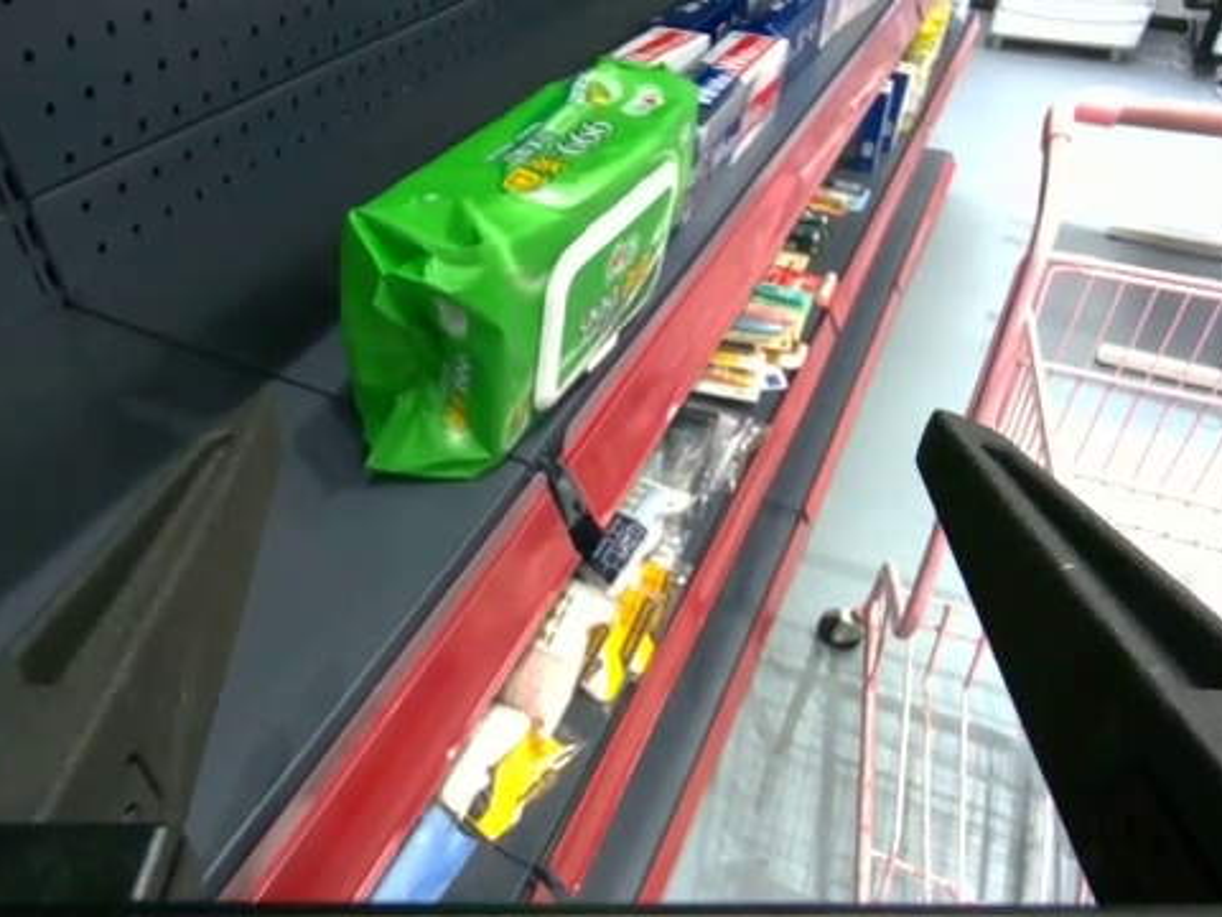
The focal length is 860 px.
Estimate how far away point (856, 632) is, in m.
1.334
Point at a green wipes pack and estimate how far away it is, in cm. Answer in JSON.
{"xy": [502, 255], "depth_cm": 27.7}
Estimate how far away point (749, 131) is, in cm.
58.0
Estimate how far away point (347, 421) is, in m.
0.371
